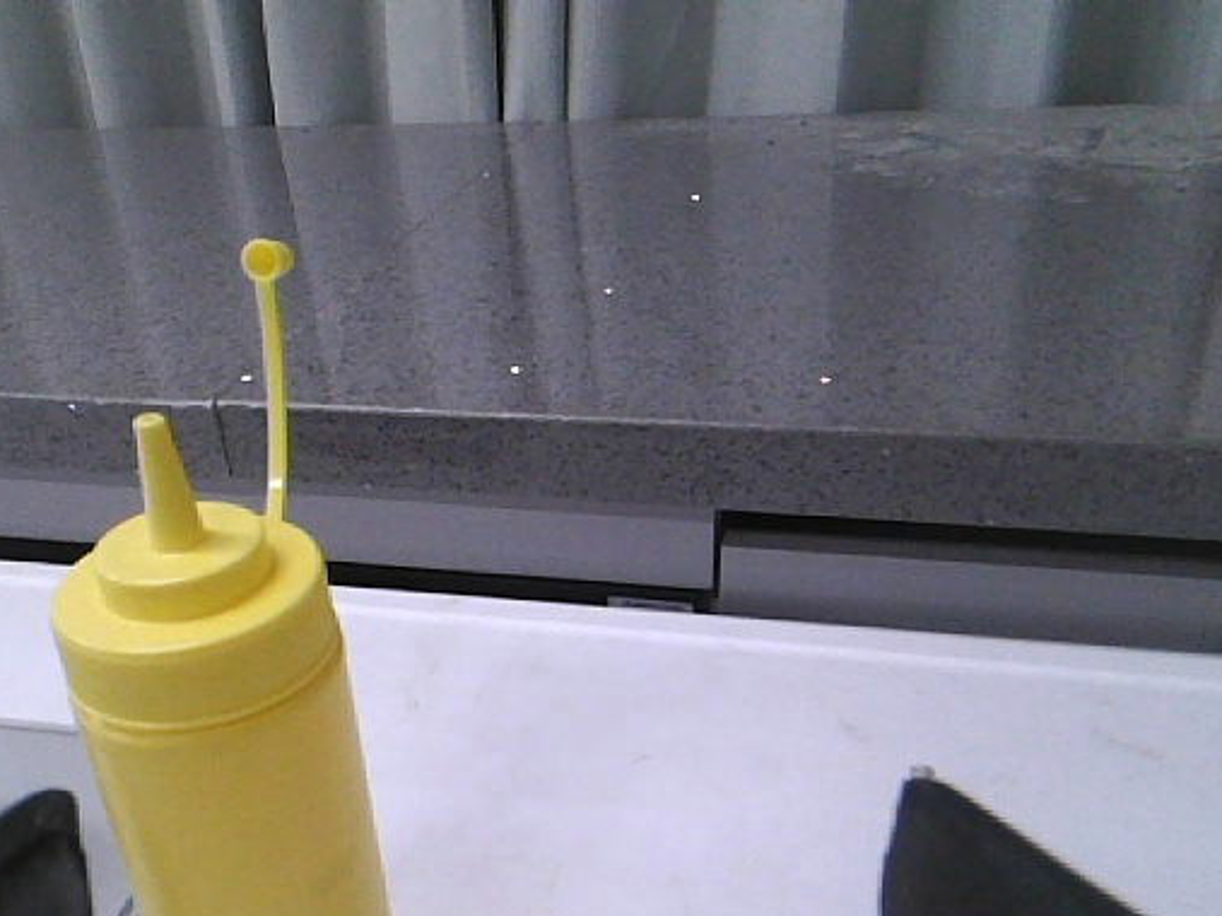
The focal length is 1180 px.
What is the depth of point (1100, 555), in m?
0.491
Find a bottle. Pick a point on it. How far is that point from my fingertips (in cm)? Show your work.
Where the fingertips would meet: pixel (514, 876), depth ≈ 11.7 cm
Bottle: pixel (239, 823), depth ≈ 26.8 cm
Forward = object depth - fingertip depth = 26.8 - 11.7 = 15.1 cm
Right of the fingertips ≈ -5.8 cm
Down from the fingertips ≈ 2.9 cm
Straight-line distance = sqrt(forward^2 + right^2 + down^2) = sqrt(15.1^2 + (-5.8)^2 + 2.9^2) = 16.4 cm
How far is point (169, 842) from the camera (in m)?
0.268
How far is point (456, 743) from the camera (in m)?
0.467
